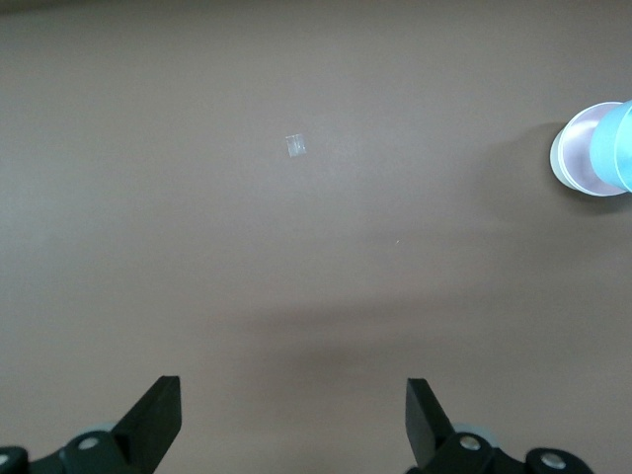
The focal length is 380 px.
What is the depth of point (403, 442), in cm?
57.7
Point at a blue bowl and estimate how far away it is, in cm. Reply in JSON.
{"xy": [610, 143], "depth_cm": 43.8}
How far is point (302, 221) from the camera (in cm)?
56.2
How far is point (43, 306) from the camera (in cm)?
60.2
